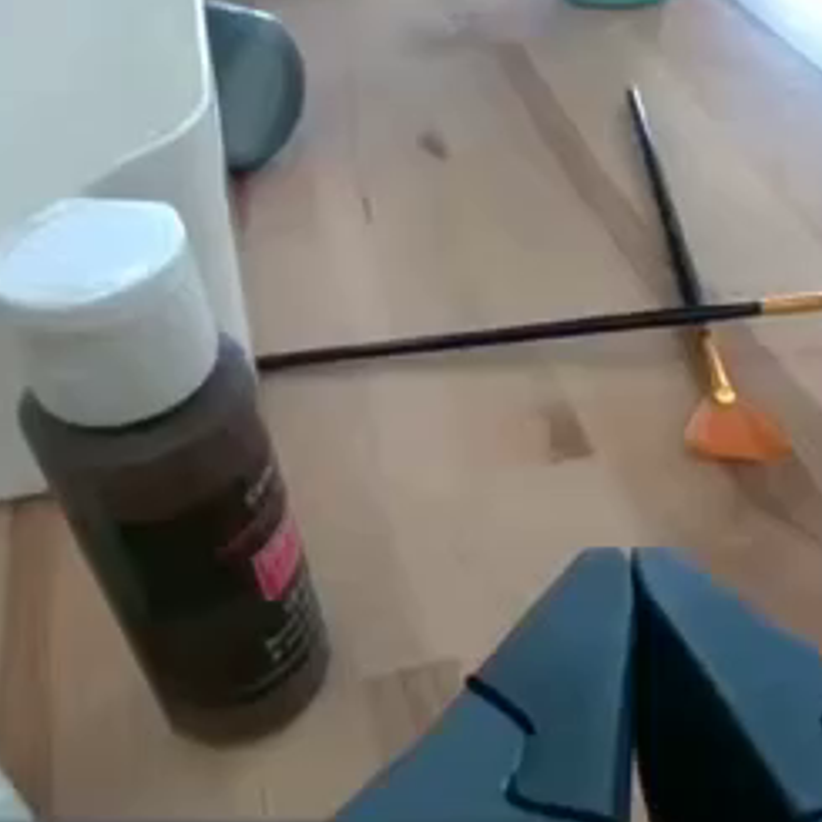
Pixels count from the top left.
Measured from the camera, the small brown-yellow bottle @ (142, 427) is 153 millimeters away.
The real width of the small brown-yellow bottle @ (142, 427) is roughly 32 millimeters.
